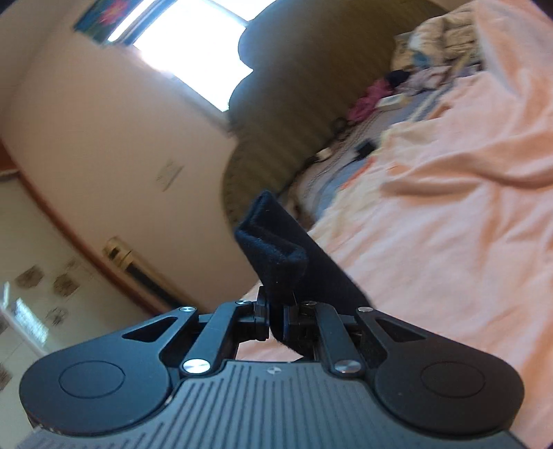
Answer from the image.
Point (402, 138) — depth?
Point (402, 138) is at a depth of 359 millimeters.
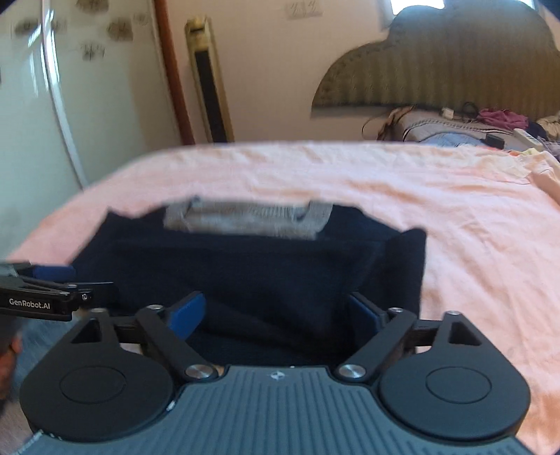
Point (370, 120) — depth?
Point (370, 120) is at a depth of 1111 millimeters.
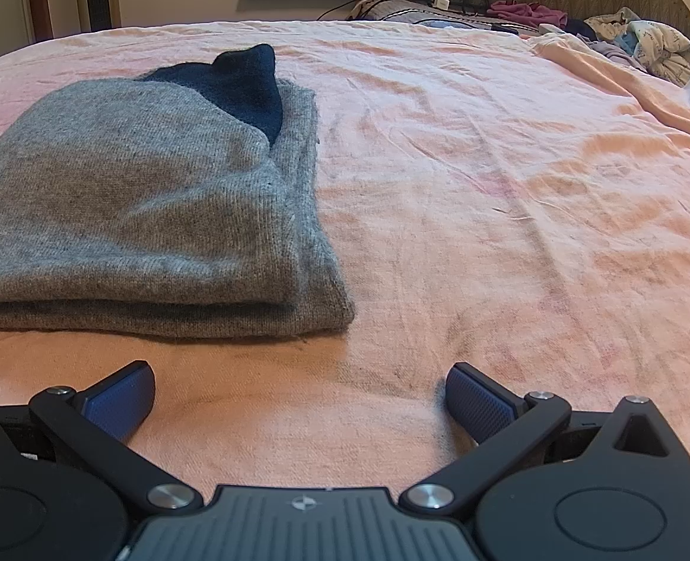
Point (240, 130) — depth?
Point (240, 130) is at a depth of 217 millimeters.
